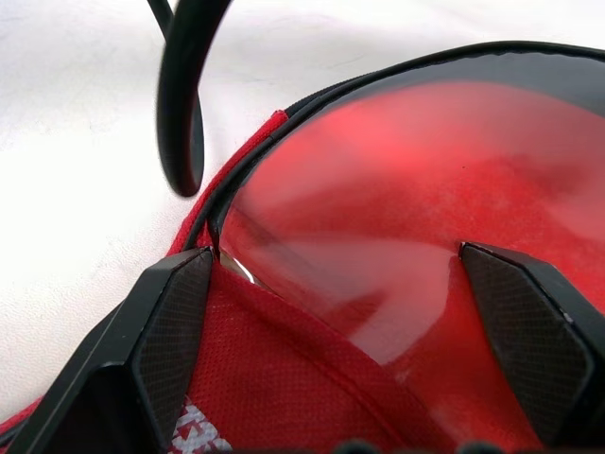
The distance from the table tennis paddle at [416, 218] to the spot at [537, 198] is 3.9 cm.
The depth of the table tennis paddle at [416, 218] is 11.1 cm.
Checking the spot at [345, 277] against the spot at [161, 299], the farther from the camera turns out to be the spot at [345, 277].
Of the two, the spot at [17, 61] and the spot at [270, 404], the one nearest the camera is the spot at [270, 404].
